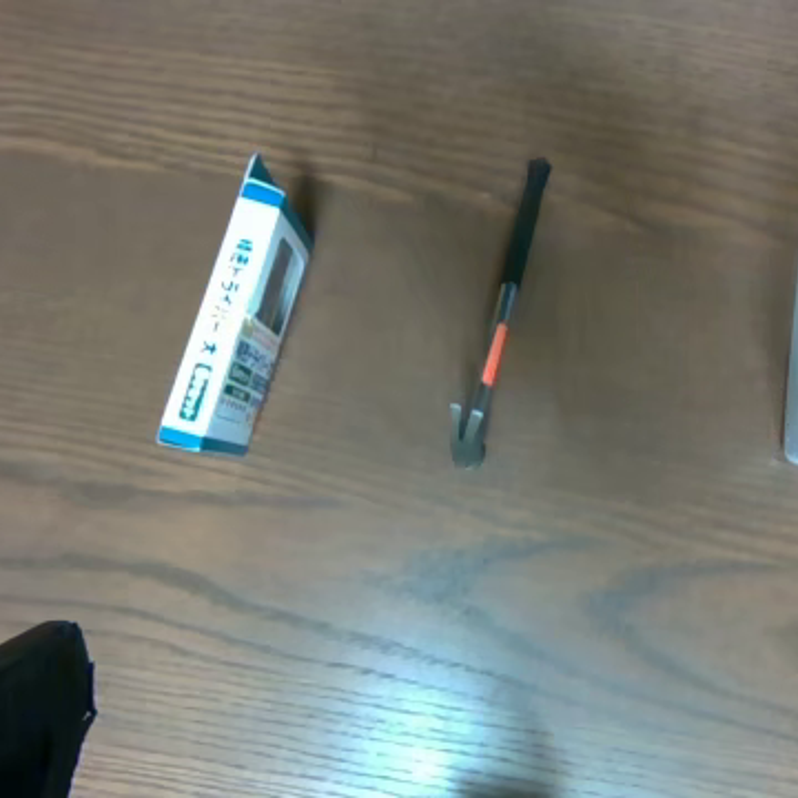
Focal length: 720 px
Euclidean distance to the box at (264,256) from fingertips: 294 mm.
